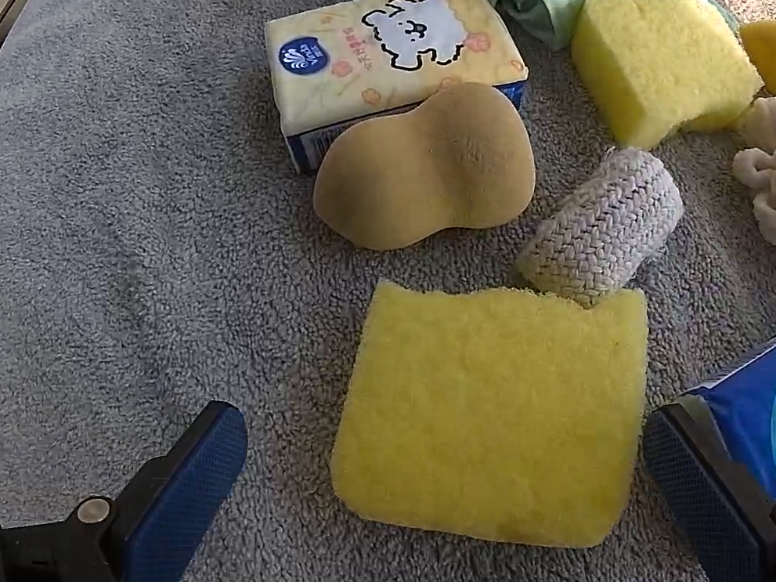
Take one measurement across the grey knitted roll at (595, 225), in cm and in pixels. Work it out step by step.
True span ≈ 2.8 cm
Edge pixels: (566, 196), (638, 268)
Span in the image = √((638 − 566)² + (268 − 196)²) = 102 px
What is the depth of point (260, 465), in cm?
11.6
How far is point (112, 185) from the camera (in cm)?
14.5
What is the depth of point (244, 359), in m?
0.126
